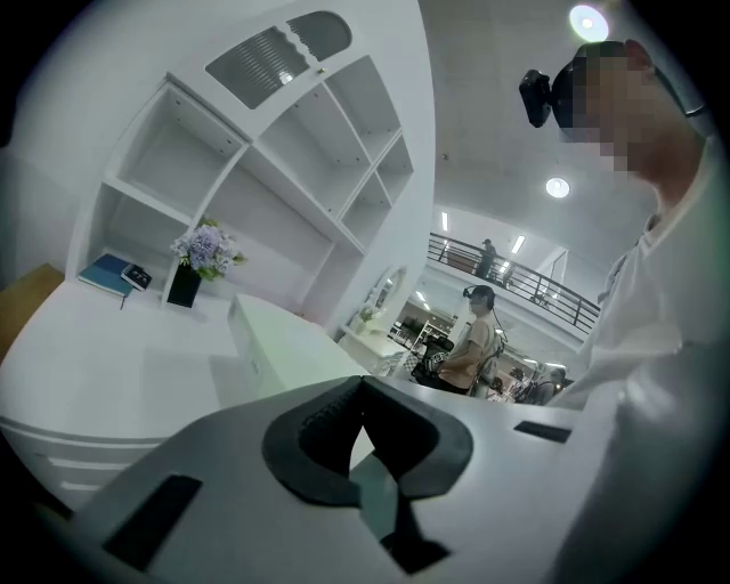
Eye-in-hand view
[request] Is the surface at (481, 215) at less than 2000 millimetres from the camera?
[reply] No.
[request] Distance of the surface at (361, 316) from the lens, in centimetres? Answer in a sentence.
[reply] Relative to the camera, the surface at (361, 316) sits at a depth of 147.1 centimetres.
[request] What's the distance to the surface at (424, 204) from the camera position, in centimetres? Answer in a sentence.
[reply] The distance between the lens and the surface at (424, 204) is 176.5 centimetres.
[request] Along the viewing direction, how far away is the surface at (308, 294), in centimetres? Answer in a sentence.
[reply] The depth of the surface at (308, 294) is 101.9 centimetres.
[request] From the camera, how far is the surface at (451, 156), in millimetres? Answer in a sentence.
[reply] The camera sees the surface at (451, 156) at a depth of 3739 millimetres.
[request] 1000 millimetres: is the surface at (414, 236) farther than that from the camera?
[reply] Yes.
